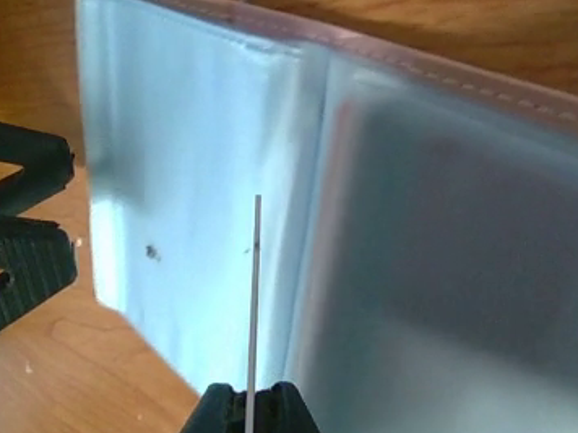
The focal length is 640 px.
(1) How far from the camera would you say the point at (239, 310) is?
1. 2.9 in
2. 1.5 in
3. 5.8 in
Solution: 3.
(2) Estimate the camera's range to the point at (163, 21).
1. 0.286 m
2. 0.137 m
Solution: 2.
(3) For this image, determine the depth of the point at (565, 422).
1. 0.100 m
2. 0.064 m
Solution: 1.
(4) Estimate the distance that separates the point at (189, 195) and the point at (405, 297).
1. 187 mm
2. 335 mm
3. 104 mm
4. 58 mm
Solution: 4.
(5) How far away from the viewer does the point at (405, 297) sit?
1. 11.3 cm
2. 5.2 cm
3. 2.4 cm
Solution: 1.
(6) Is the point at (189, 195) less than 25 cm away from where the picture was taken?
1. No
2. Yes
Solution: 2.
